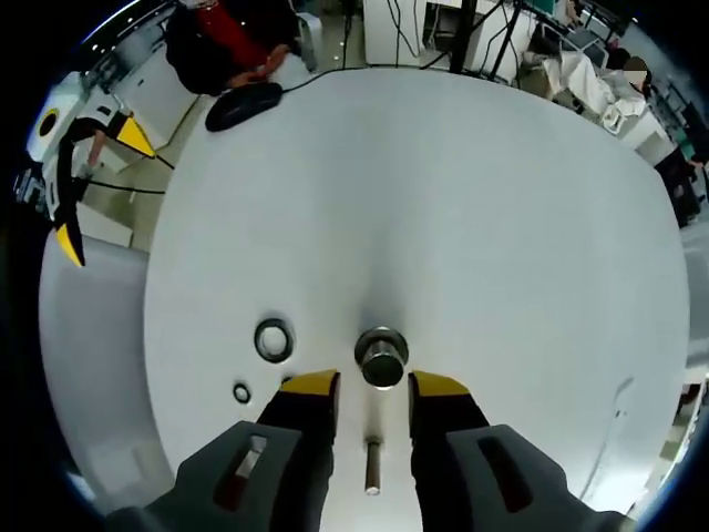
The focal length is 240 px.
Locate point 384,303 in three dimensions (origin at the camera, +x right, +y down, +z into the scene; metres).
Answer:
(0.015, 0.023, 0.169)

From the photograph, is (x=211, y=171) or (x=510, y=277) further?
(x=211, y=171)

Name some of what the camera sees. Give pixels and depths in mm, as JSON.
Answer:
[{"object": "small bolt", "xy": [374, 466], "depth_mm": 113}, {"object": "large upright bolt", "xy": [381, 359], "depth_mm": 97}]

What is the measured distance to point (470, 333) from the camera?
0.16 metres

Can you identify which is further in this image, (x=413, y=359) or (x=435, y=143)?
(x=435, y=143)

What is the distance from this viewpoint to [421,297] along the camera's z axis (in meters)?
0.17

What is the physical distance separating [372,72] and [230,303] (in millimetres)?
317

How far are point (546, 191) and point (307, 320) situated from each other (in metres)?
0.26

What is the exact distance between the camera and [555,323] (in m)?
0.16

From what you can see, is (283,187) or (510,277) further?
(283,187)

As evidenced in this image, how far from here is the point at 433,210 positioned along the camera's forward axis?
0.597ft

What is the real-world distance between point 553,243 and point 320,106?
0.28 m

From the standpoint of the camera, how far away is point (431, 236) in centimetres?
17.7

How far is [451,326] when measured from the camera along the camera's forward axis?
0.16 meters

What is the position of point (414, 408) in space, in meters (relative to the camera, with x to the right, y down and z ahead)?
(0.020, 0.053, 0.079)

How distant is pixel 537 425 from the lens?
0.448 ft

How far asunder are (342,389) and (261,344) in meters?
0.07

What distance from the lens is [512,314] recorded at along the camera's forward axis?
0.16 m
